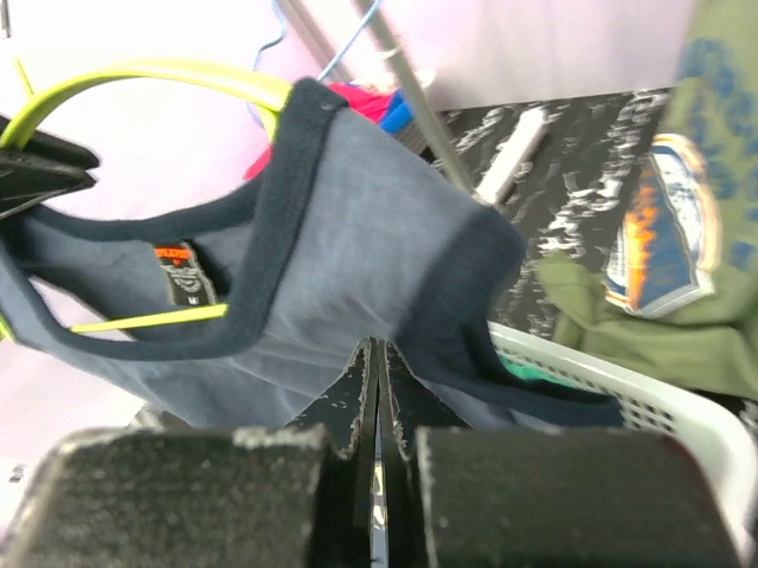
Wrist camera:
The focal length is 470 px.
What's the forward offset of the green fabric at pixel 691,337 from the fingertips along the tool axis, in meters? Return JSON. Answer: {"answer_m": 0.100}
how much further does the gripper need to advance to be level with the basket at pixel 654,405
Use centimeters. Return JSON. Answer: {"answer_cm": 5.1}
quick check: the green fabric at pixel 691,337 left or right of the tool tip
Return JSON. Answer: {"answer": "right"}
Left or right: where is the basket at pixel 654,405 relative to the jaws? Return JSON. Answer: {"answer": "right"}
